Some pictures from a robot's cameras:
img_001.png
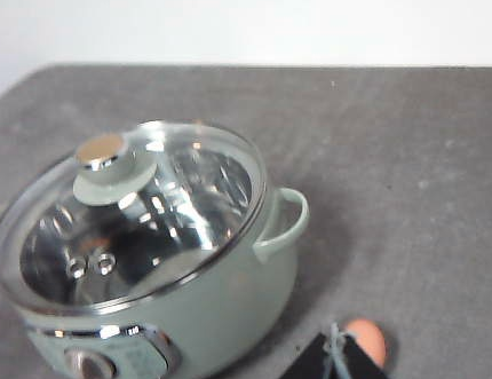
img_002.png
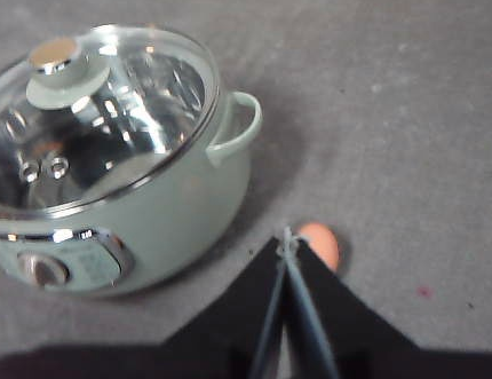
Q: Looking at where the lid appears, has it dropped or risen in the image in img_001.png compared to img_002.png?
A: Dropped.
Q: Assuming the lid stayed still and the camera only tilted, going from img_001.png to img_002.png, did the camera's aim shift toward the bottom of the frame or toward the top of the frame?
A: Toward the bottom of the frame.
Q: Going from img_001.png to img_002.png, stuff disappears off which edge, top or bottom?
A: Top.
